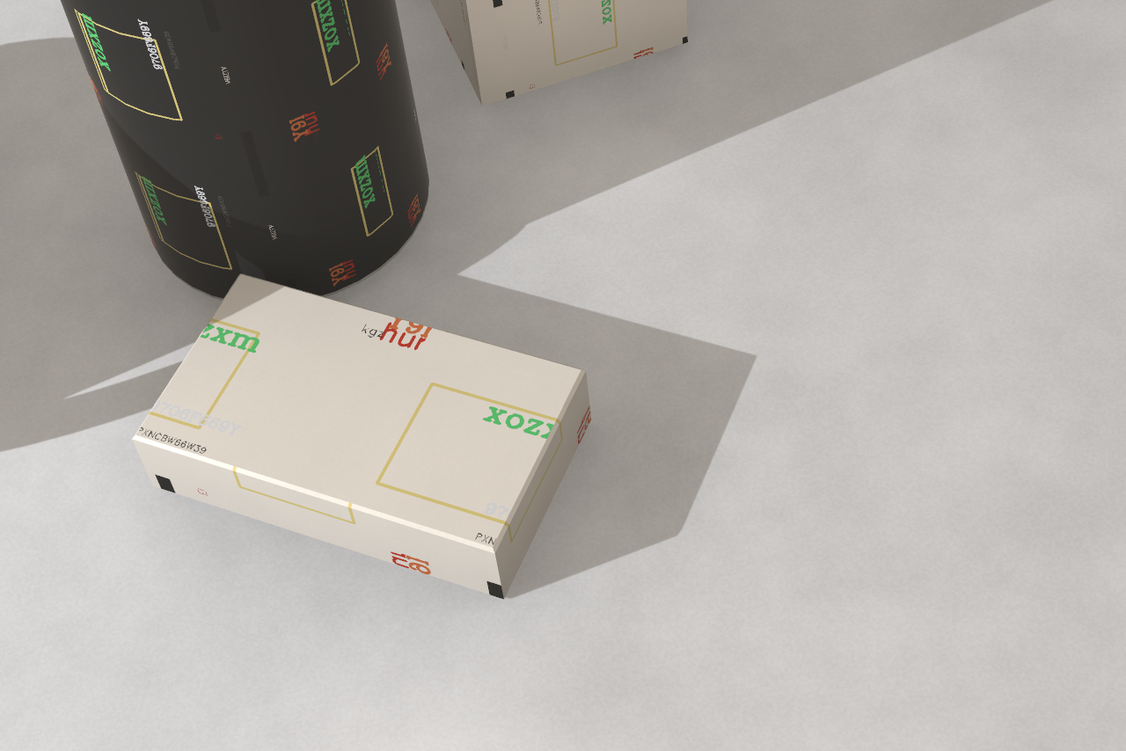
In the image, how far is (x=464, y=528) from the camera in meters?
0.401

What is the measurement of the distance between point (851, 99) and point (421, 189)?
0.119m

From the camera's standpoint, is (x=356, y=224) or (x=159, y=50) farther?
(x=356, y=224)

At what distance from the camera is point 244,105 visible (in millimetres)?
411

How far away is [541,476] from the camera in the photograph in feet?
1.360

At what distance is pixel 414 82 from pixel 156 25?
13.2 cm

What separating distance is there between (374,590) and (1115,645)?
0.530 feet

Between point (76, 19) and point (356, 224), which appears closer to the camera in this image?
point (76, 19)

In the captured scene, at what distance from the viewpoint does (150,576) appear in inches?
16.71

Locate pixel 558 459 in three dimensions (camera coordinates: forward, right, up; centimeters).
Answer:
(42.3, -0.1, -1.9)

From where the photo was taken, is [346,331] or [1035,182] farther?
[1035,182]

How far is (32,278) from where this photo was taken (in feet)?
1.583

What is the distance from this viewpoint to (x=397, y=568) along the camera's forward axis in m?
0.421

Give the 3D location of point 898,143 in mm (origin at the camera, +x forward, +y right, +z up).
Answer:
(488, 88, 61)

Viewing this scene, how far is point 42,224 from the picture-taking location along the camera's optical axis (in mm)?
494

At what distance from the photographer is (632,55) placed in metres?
0.513
